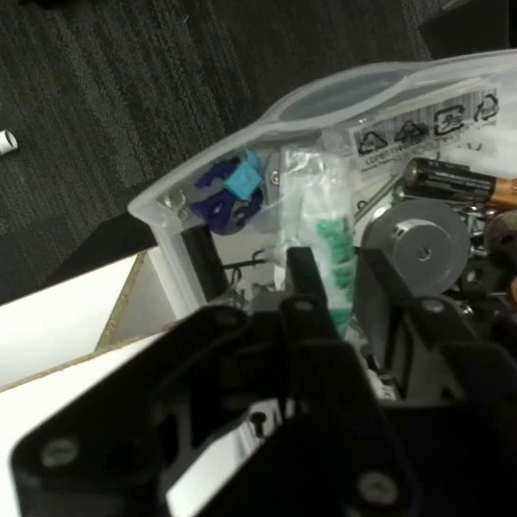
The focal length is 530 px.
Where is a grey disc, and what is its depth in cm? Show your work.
Position in the image: (419, 235)
Edge pixels: (388, 209), (459, 275)
Span in pixels = √((459 - 388)² + (275 - 209)²) = 97 px
Actual span ≈ 4.2 cm
Distance from the camera = focal length × actual span / span in pixels = 530 × 4.2 / 97 = 22.9 cm
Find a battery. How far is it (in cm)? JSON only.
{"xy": [441, 180], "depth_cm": 21.5}
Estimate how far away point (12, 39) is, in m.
1.022
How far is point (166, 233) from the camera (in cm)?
20.8
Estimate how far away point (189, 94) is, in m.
1.066
